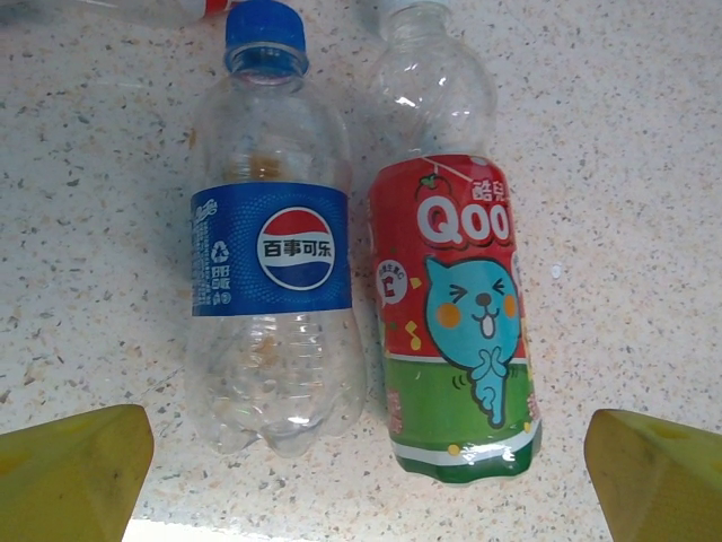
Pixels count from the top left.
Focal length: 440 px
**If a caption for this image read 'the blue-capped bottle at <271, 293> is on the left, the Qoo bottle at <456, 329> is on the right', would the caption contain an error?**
No

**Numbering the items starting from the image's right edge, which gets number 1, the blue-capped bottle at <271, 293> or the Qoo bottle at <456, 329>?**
The Qoo bottle

